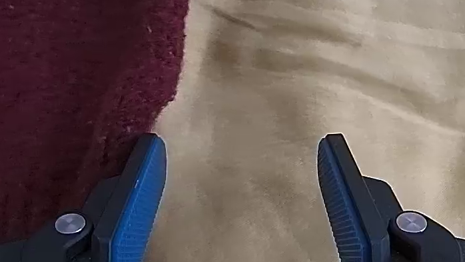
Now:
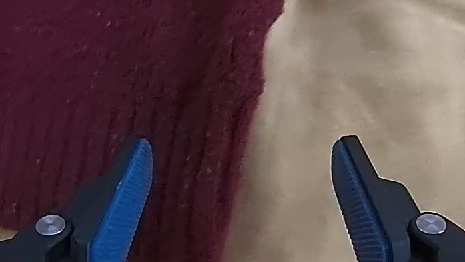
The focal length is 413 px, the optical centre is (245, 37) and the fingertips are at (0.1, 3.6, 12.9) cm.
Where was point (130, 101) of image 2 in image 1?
out of view
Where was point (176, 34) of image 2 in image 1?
[52, 103]
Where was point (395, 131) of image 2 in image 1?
[311, 248]
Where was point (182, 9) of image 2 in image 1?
[62, 70]
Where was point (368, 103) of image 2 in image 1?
[281, 211]
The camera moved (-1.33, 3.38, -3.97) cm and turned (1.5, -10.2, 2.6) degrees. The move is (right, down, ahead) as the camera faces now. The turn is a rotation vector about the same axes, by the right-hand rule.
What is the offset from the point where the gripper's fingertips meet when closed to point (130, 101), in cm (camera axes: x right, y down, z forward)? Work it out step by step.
Same point in image 1: out of view, so can't triangulate
Depth by eye ≈ 18.7 cm
Right of the camera ≈ -5.4 cm
Down from the camera ≈ 3.0 cm
Offset = (right, down, depth) - fingertips = (-5.4, 3.0, 18.7) - (0.1, 3.6, 12.9) = (-5.5, -0.6, 5.8) cm
Between the fingers? no
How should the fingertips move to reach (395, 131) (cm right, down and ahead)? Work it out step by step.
Same point in image 1: (311, 248)
Lens distortion: too large to triangulate
Depth by eye ≈ 15.6 cm
Right of the camera ≈ 6.0 cm
Down from the camera ≈ 3.8 cm
Offset = (right, down, depth) - fingertips = (6.0, 3.8, 15.6) - (0.1, 3.6, 12.9) = (5.9, 0.2, 2.7) cm
Between the fingers? no
